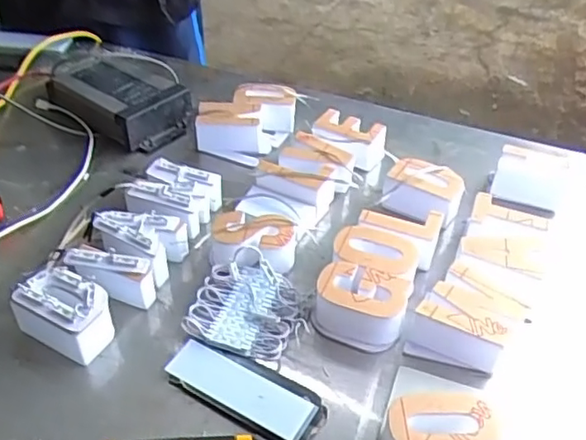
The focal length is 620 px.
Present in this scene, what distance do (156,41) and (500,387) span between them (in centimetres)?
79.1

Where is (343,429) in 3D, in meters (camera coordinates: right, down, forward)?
(0.042, 0.175, 0.522)

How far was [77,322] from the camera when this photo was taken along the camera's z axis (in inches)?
21.37

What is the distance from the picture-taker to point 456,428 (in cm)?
48.4

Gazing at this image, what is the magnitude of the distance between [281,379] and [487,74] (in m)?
2.469

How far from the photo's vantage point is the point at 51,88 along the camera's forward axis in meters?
0.859

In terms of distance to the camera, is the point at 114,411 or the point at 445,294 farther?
the point at 445,294

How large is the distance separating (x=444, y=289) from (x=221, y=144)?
0.356 metres

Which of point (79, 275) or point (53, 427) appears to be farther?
point (79, 275)

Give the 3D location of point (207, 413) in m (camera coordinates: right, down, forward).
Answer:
(-0.073, 0.164, 0.531)

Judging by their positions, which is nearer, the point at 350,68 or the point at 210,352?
the point at 210,352

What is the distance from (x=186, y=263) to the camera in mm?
667

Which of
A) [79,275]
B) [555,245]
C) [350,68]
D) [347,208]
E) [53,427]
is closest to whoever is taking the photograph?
[53,427]

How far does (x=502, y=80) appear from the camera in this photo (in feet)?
8.884

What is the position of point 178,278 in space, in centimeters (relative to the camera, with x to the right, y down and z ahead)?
(-12.1, 6.2, 66.0)

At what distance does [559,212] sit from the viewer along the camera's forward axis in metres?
0.748

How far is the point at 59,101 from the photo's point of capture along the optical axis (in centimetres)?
85.4

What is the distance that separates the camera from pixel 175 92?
81.1 centimetres

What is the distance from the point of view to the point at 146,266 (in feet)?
1.966

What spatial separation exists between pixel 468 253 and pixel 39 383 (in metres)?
0.422

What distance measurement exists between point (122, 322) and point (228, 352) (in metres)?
0.118

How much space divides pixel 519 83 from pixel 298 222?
229.4 centimetres

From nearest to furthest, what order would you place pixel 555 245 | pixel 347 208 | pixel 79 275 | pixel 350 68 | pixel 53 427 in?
1. pixel 53 427
2. pixel 79 275
3. pixel 555 245
4. pixel 347 208
5. pixel 350 68
